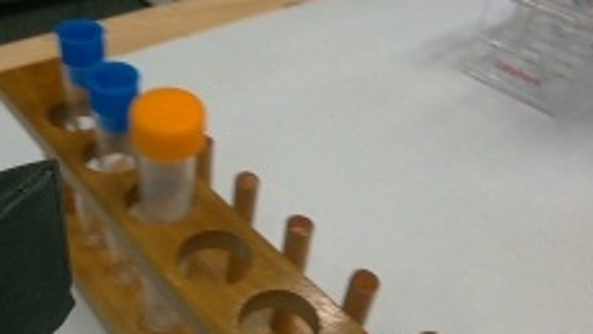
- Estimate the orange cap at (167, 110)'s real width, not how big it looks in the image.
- Something like 0.8in.
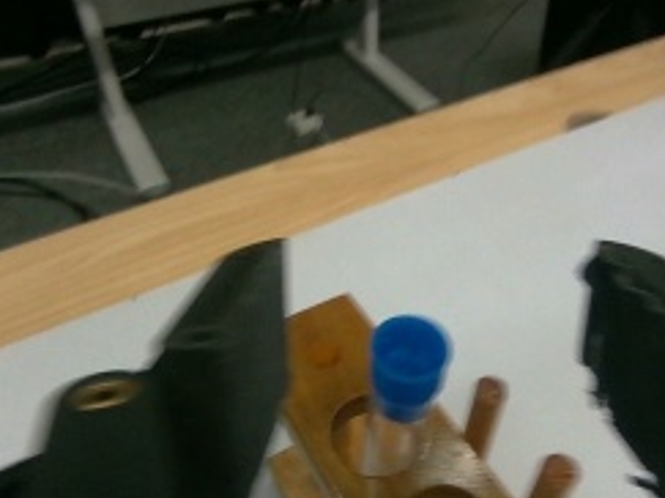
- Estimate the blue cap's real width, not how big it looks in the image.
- Something like 0.5in.
